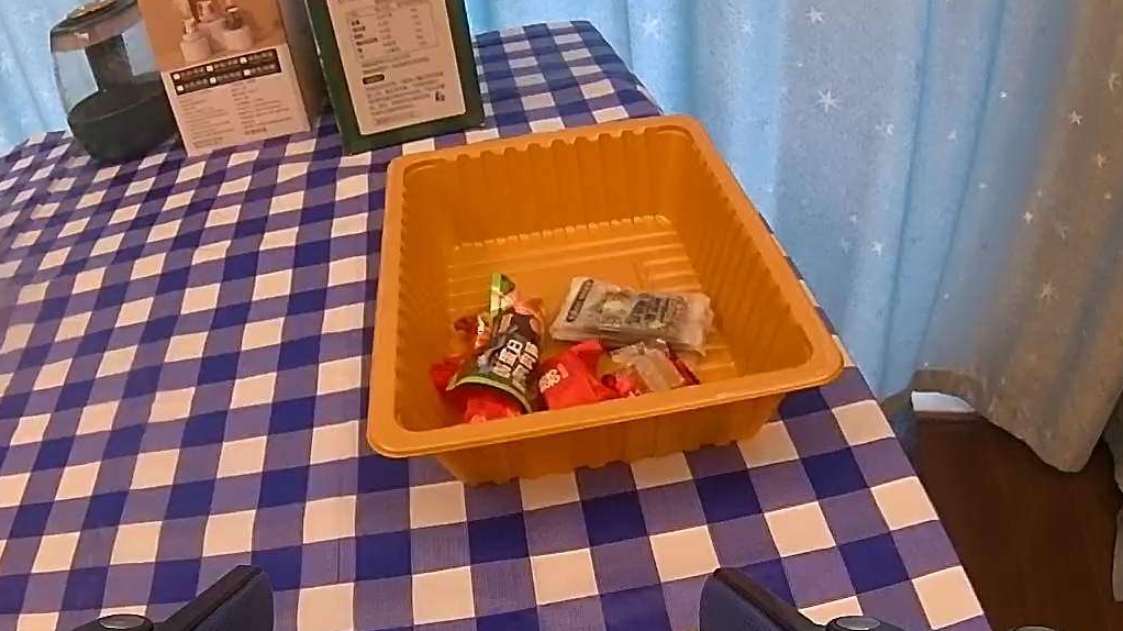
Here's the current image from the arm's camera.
Which lies at a shorter distance from the camera: the snacks or the green box? Format: JSON
=> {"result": "snacks"}
Determine the physical width of the orange tray. (in mm) Format: JSON
=> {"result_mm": 218}
Estimate the camera's range to the orange tray. (in mm) Format: JSON
=> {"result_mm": 396}
Estimate how far the green box at (393, 25) lies from the orange tray at (776, 295) in the physical scene. (in mm) Format: JSON
=> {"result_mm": 408}
